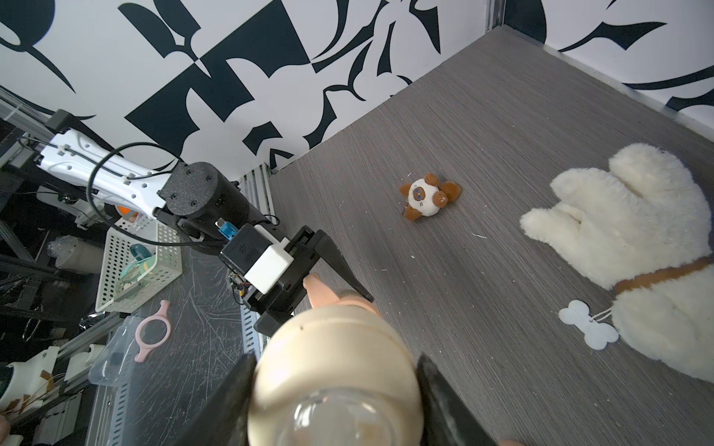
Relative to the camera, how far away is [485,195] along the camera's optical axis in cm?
46.1

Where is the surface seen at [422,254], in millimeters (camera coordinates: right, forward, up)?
(144, 460, -51)

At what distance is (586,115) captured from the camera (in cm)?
45.5

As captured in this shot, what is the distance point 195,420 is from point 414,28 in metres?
0.785

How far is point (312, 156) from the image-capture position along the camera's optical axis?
70.6cm

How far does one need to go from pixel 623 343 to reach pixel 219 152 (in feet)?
2.831

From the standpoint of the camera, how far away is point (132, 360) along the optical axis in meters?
0.595

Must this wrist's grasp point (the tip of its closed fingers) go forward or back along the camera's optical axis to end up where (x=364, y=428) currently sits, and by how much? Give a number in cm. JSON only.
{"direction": "back", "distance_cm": 2.7}

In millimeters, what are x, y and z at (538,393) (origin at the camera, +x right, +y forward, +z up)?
(251, 321, -202)

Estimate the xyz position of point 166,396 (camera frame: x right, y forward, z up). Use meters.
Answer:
(-0.385, 0.543, -0.348)

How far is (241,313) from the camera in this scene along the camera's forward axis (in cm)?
56.0

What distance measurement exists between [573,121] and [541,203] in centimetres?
17.4

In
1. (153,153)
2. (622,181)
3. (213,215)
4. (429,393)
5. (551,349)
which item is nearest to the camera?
(429,393)

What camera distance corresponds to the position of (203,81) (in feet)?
1.868

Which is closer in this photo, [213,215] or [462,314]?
[213,215]

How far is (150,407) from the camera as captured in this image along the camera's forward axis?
0.545 metres

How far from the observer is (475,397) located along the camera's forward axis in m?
0.344

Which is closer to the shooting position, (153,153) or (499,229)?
(499,229)

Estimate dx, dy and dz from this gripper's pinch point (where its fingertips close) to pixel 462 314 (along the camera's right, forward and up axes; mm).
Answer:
(186, 297, -81)

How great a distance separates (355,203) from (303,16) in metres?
0.393

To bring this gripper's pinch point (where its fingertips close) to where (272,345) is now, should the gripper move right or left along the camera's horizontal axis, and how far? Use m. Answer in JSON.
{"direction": "left", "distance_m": 0.025}

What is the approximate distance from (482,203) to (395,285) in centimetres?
21.3

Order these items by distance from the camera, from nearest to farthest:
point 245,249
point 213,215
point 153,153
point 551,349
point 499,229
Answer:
point 245,249 < point 213,215 < point 551,349 < point 499,229 < point 153,153

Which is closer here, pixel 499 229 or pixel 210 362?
pixel 499 229

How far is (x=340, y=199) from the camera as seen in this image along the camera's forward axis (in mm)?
595

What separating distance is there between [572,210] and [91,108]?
915 millimetres

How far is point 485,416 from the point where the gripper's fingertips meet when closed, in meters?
0.355
